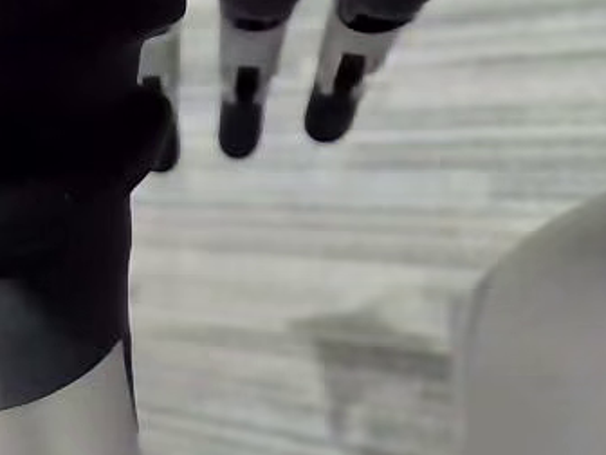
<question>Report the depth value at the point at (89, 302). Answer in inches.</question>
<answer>It's 2.5 in away.</answer>
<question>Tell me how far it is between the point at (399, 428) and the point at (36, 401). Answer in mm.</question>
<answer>I get 525 mm.</answer>
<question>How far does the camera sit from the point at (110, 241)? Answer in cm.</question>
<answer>Roughly 6.5 cm from the viewpoint.</answer>
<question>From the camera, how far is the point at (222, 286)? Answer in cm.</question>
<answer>Approximately 60.2 cm.</answer>
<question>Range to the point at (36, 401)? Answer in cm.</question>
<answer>6.4 cm.</answer>
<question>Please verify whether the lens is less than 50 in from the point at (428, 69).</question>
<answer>Yep.</answer>
